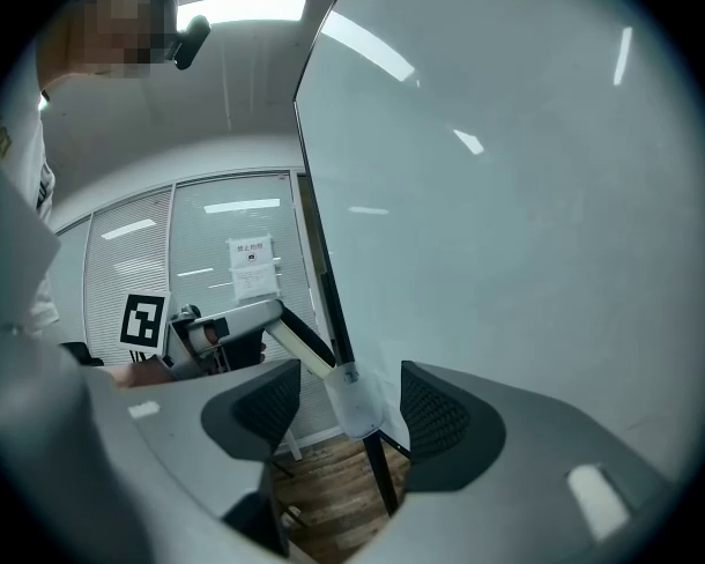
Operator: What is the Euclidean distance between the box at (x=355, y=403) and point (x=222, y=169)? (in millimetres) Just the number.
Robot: 1926
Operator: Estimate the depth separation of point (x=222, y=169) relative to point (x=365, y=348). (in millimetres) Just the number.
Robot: 924
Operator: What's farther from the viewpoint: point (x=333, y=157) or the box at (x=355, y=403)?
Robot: point (x=333, y=157)
